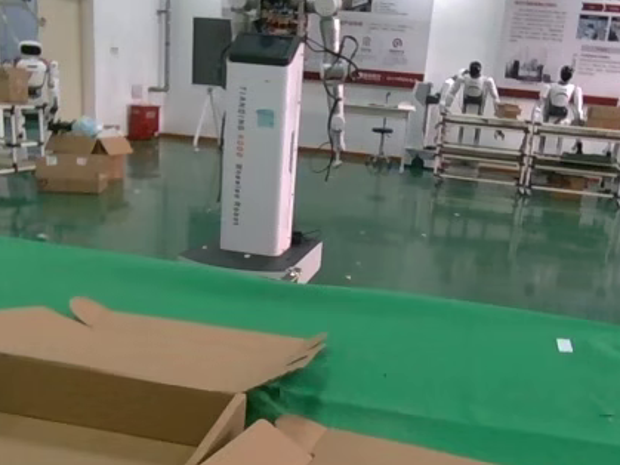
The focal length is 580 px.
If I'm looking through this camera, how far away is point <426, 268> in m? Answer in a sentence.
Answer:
Measured from the camera, point <426, 268> is 3.50 m away.
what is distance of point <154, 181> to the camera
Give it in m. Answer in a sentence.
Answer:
Point <154, 181> appears at a camera distance of 5.57 m.
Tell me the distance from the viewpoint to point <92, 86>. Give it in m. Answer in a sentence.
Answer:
Point <92, 86> lies at roughly 6.71 m from the camera.
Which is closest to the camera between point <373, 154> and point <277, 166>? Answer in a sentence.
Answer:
In the comparison between point <373, 154> and point <277, 166>, the closer to the camera is point <277, 166>.
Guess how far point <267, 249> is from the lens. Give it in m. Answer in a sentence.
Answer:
From where the picture was taken, point <267, 249> is about 2.68 m away.
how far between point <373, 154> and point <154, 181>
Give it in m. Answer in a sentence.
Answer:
Point <373, 154> and point <154, 181> are 2.54 m apart.
